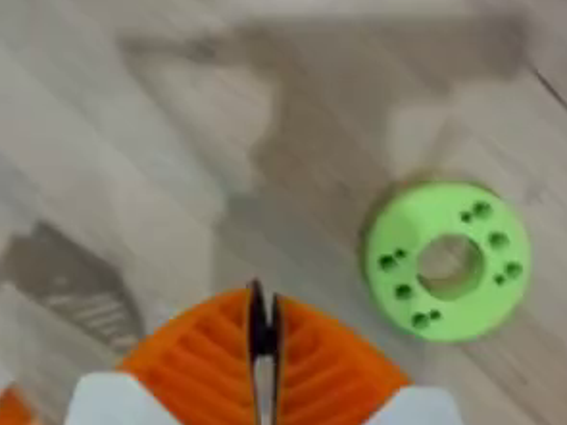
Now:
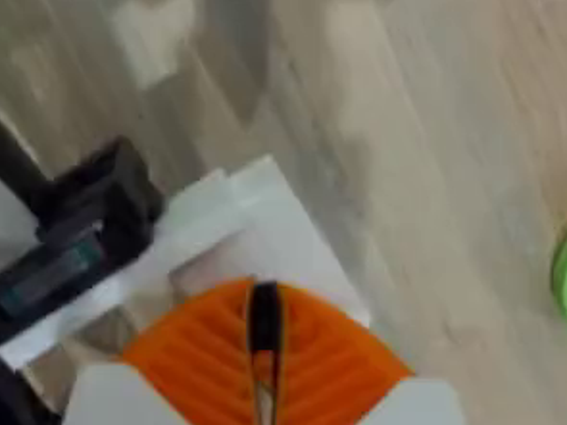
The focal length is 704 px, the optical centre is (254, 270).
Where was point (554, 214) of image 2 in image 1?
[341, 238]
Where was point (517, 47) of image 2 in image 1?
[227, 114]
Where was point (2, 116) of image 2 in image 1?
out of view
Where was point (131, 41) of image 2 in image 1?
out of view
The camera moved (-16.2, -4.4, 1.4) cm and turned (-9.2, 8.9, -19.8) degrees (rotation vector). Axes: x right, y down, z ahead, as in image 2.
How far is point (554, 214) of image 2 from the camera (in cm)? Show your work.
In image 1: (341, 238)
Lens distortion: small
Without the rotation = (341, 238) rotated by (9.2, -8.9, 19.8) degrees = (259, 139)
Parallax in x = 259 - 554 = -295 px
Pixels from centre = 259 - 254 = 5 px
Depth = (focal length * move right - pixels from centre * move ahead) / parallax = (704 * (-16.2) - 5 * 1.4) / (-295) = (-11404.8 - 7) / (-295) = -11411.8 / (-295) = 38.7 cm
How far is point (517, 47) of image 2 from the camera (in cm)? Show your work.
In image 1: (227, 114)
Lens distortion: small
Without the rotation = (227, 114) rotated by (9.2, -8.9, 19.8) degrees = (192, -30)
Parallax in x = 192 - 517 = -325 px
Pixels from centre = 192 - 254 = -62 px
Depth = (focal length * move right - pixels from centre * move ahead) / parallax = (704 * (-16.2) - (-62) * 1.4) / (-325) = (-11404.8 - (-86.8)) / (-325) = -11318 / (-325) = 34.8 cm
